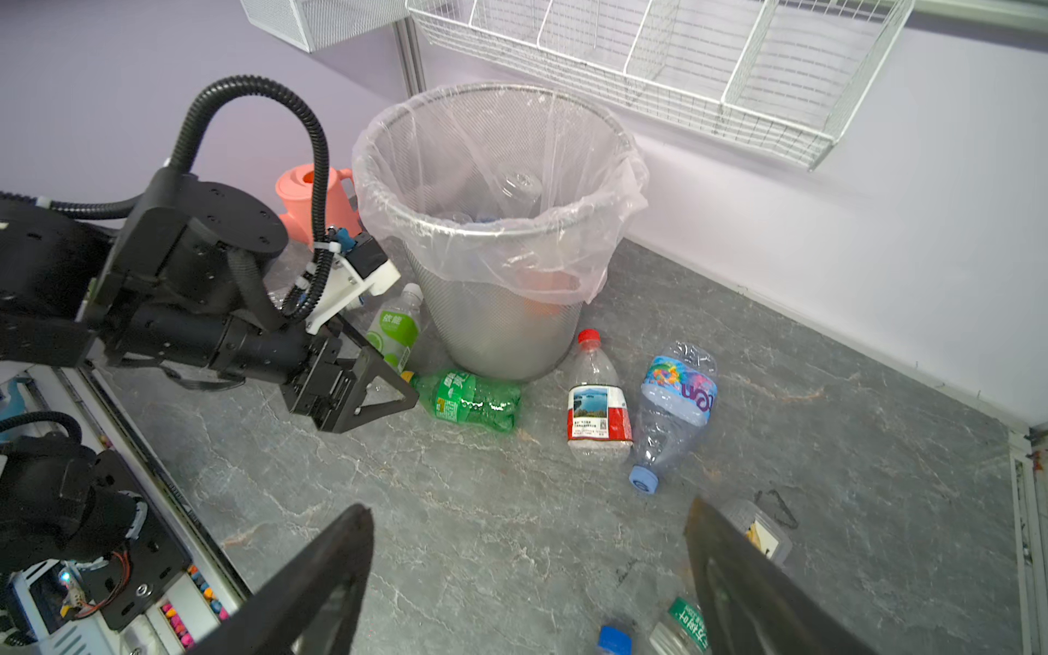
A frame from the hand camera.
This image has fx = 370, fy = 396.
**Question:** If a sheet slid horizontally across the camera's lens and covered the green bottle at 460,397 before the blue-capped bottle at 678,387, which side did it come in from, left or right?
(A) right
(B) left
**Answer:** B

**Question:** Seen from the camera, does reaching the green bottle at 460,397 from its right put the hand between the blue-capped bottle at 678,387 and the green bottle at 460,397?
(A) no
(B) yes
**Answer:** B

